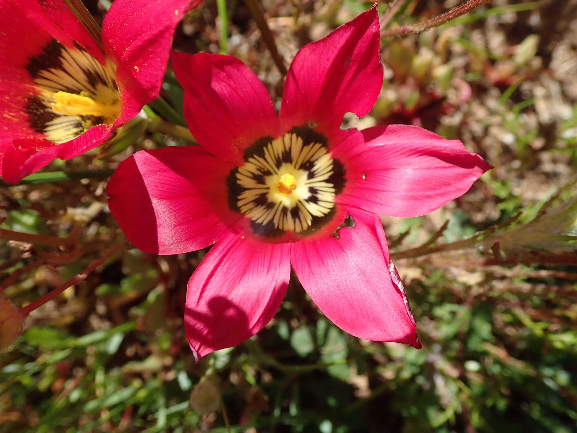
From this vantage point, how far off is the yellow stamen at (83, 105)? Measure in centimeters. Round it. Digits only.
10

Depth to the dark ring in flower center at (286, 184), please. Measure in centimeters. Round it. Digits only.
11

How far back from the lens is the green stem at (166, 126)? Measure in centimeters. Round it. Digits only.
10

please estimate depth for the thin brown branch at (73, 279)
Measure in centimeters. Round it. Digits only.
9

